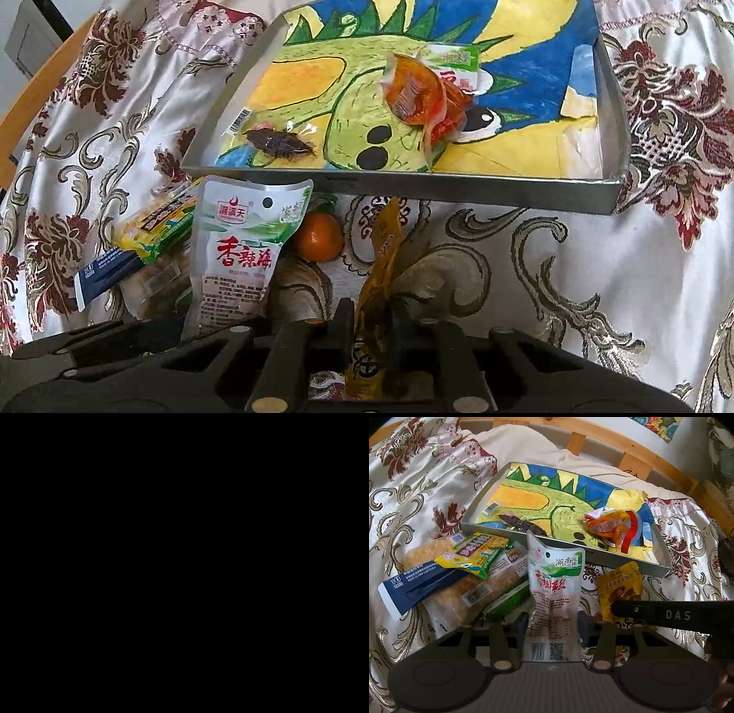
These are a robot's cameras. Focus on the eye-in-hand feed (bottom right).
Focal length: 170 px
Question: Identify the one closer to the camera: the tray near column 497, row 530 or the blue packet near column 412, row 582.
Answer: the blue packet

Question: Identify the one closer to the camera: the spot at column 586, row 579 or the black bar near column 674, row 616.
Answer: the black bar near column 674, row 616

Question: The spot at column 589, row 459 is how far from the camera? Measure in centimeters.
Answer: 47.2 centimeters

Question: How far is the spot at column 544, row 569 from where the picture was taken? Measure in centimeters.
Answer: 16.9 centimeters

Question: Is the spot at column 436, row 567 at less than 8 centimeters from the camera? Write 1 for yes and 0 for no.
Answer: 0

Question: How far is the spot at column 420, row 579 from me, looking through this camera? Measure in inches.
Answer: 4.6 inches

